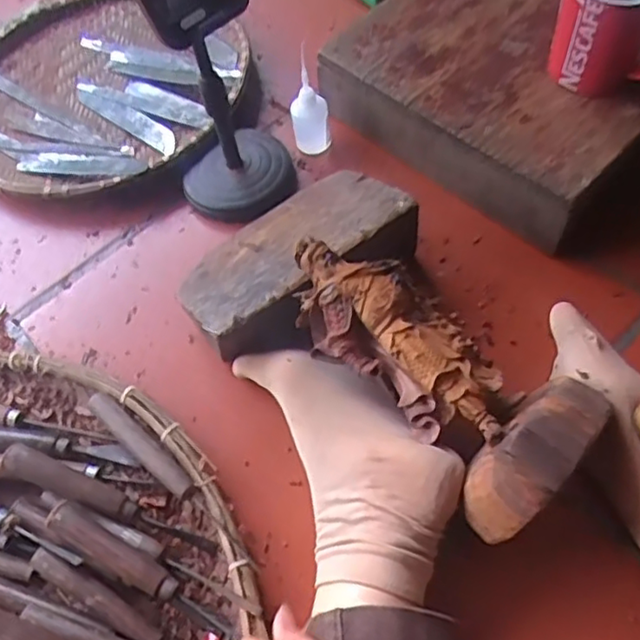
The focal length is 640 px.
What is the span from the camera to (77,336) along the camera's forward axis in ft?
1.914

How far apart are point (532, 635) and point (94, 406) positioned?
14.28 inches

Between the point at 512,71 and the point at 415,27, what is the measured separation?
0.118 m

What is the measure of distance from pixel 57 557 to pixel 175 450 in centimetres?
10.8

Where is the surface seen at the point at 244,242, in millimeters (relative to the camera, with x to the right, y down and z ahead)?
(-68, -70, 579)

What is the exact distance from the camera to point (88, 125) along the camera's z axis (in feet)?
2.360

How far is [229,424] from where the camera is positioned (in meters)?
0.532

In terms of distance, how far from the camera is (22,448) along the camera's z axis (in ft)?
1.563

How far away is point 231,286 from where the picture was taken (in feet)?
1.706

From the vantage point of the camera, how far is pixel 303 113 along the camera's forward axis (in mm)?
639

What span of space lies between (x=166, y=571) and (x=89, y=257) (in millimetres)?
316

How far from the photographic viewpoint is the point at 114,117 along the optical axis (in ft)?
2.355

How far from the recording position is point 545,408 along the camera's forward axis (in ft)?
1.357

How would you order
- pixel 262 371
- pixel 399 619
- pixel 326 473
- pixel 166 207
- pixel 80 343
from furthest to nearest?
pixel 166 207, pixel 80 343, pixel 262 371, pixel 326 473, pixel 399 619

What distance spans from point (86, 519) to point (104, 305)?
21.1cm

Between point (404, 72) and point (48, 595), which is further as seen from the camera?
point (404, 72)

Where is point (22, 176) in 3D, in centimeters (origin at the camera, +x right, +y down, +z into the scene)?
(-31.3, -15.1, 67.6)

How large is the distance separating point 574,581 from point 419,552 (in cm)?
11.7

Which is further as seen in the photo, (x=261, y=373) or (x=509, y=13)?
(x=509, y=13)

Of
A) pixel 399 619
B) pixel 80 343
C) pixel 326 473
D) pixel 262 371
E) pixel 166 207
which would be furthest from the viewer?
pixel 166 207

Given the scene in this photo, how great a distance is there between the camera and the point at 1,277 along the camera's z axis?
2.041ft

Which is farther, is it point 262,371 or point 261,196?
point 261,196

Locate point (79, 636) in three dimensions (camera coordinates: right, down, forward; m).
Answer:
(-0.157, 0.207, 0.420)
